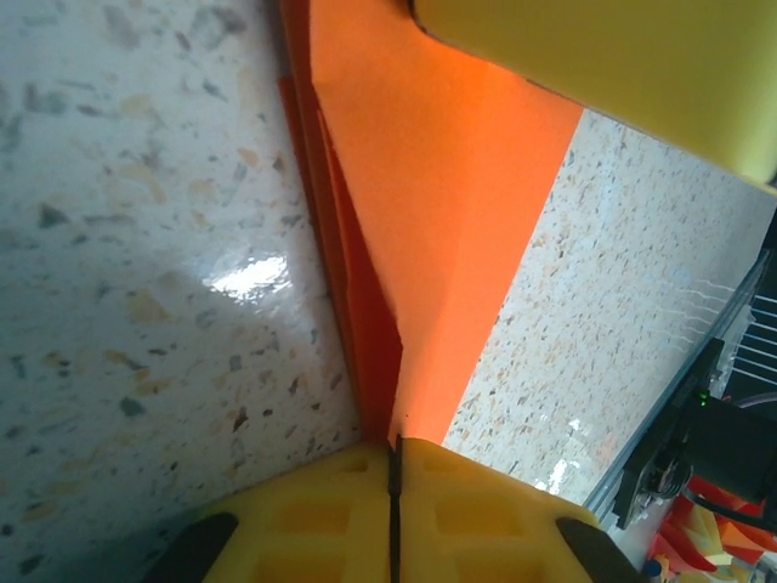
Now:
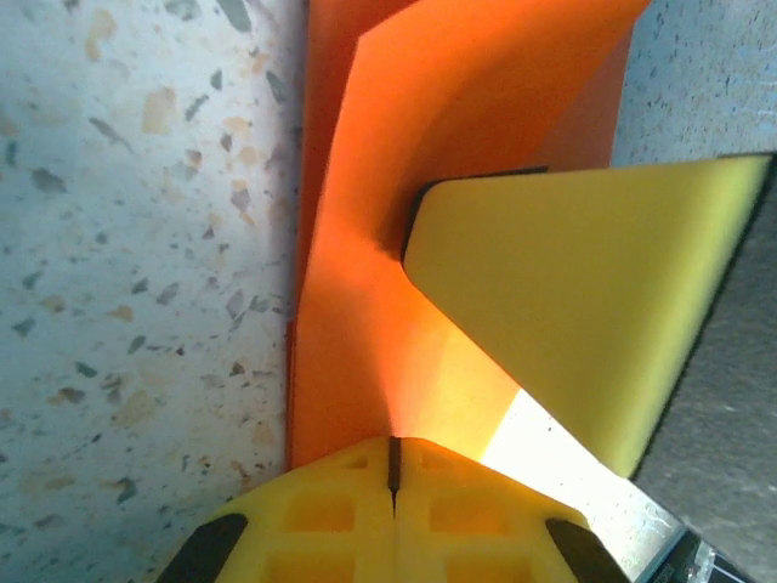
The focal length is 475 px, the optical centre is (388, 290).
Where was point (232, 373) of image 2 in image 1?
[44, 223]
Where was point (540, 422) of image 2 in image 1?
[549, 247]
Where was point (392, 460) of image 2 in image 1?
on the gripper
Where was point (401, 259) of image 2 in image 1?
moved
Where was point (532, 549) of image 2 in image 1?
on the gripper
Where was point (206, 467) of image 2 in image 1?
[63, 365]
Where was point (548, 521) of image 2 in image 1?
on the gripper
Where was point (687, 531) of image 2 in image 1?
[709, 341]
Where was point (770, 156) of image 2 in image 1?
moved
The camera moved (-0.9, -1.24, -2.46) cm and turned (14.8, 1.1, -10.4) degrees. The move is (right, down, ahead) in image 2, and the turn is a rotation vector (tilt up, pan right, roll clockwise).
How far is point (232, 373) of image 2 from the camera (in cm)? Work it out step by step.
In image 1: (44, 223)
Lens distortion: small
Without the rotation = (44, 223) rotated by (-14.8, -1.1, 10.4) degrees = (44, 284)
Disparity in x = 44 - 232 = -188 px
Pixels from centre = 44 - 388 = -344 px
Depth = (focal length × move right - pixels from centre × move ahead) / disparity = (475 × (-0.9) - (-344) × (-2.46)) / (-188) = (-427.5 - 846.24) / (-188) = -1273.74 / (-188) = 6.8 cm
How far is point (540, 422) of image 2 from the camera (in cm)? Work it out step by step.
In image 1: (549, 247)
Lens distortion: small
Without the rotation = (549, 247) rotated by (-14.8, -1.1, 10.4) degrees = (536, 399)
Disparity in y = 399 - 422 = -23 px
Pixels from centre = 399 - 290 = 109 px
Depth = (focal length × move down - pixels from centre × move ahead) / disparity = (475 × (-1.24) - 109 × (-2.46)) / (-23) = (-589 - (-268.14)) / (-23) = -320.86 / (-23) = 14.0 cm
